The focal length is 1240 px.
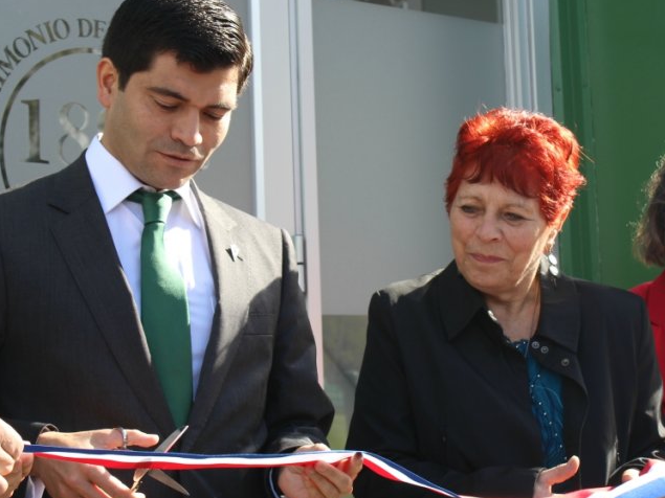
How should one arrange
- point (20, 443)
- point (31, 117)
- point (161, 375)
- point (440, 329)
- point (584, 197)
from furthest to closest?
1. point (584, 197)
2. point (31, 117)
3. point (440, 329)
4. point (161, 375)
5. point (20, 443)

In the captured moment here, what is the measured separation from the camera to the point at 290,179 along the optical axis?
4.99m

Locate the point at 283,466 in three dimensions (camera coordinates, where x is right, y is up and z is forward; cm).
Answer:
(-12, -52, 295)

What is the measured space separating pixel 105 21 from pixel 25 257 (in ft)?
6.18

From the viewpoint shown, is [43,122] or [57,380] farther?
[43,122]

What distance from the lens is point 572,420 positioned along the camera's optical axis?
3.34 m

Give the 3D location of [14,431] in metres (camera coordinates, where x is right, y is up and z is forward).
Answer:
(-0.63, -0.36, 2.44)

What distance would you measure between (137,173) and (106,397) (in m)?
0.58

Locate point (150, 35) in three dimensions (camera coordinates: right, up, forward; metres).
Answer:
(-0.45, 0.53, 3.05)

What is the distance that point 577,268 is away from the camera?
567 centimetres

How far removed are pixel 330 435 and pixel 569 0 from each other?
2287mm

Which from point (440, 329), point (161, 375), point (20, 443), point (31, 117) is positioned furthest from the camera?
point (31, 117)

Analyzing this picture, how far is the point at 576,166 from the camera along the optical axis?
3.60 meters

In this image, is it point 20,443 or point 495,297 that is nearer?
point 20,443

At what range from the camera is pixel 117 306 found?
2902 mm

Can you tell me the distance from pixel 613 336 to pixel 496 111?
0.74 meters

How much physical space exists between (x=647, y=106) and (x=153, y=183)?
321 cm

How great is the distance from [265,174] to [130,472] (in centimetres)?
215

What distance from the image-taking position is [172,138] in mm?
3050

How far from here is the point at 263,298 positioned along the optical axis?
125 inches

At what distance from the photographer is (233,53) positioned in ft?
10.2

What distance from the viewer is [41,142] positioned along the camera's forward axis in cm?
431

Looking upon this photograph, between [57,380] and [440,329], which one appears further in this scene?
[440,329]
